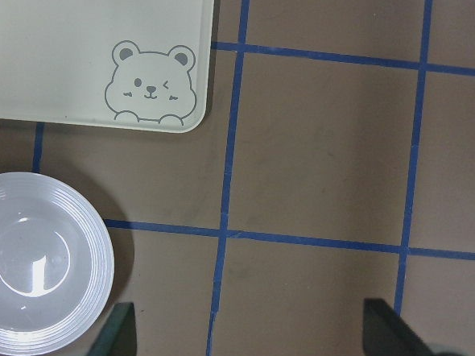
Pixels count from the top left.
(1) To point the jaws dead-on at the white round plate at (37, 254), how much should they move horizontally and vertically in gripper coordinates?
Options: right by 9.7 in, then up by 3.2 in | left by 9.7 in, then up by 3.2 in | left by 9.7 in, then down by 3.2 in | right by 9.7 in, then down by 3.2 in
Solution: left by 9.7 in, then down by 3.2 in
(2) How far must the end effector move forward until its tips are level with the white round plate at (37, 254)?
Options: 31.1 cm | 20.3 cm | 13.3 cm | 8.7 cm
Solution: 31.1 cm
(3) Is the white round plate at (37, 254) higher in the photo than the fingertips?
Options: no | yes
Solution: yes
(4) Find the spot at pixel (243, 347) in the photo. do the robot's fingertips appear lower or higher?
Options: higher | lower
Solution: higher
